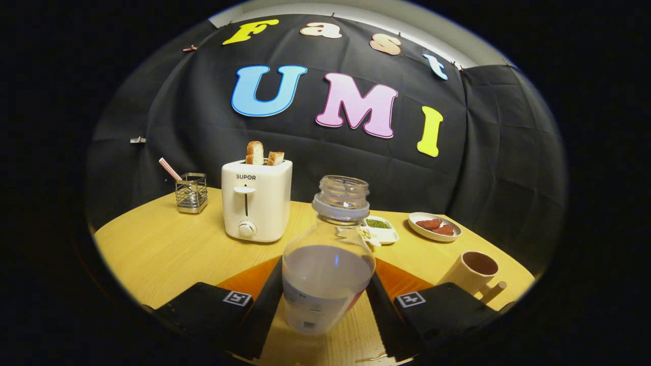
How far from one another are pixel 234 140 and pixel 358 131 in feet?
1.577

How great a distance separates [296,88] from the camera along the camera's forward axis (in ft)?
1.741

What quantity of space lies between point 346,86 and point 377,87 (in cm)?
14.8

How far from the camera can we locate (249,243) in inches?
10.09

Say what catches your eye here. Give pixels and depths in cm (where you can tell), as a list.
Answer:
- orange coaster (252, 278): 9.4 cm
- wire holder (191, 192)
- white toaster (256, 201): 24.6 cm
- wooden table (163, 249)
- beige cup (475, 272)

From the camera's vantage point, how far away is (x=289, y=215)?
16.14 inches

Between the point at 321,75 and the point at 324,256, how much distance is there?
737 millimetres

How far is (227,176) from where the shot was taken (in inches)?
9.02

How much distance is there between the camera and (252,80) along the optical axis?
0.480 m

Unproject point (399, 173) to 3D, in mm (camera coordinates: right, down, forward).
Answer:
(313, -83, 700)

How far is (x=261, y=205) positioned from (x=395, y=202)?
63.8 cm

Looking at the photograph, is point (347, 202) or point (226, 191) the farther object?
point (226, 191)

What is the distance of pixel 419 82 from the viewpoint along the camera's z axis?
0.622 m

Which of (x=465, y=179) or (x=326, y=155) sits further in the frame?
(x=465, y=179)

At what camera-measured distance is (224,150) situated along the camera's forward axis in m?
0.526

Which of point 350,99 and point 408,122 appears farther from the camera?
point 408,122

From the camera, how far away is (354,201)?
0.310 ft

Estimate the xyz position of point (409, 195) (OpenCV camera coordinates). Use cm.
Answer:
(38.7, 3.5, 74.3)
